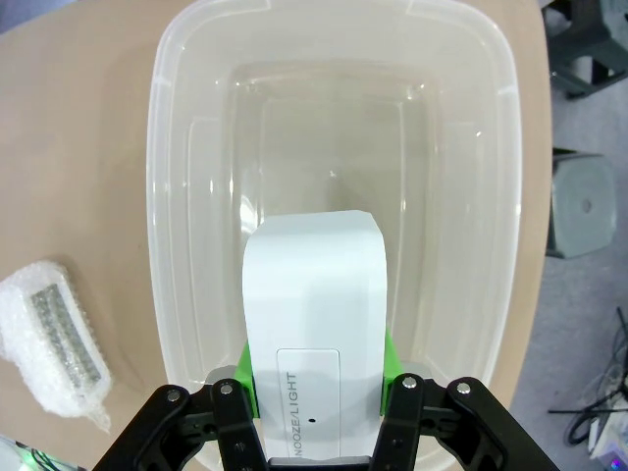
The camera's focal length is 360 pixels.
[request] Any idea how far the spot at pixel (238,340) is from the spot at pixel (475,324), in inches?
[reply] 8.0 inches
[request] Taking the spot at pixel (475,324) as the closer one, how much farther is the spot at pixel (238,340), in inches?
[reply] 3.7 inches
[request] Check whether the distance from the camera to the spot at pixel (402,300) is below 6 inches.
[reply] no
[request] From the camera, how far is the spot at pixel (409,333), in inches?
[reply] 12.2 inches
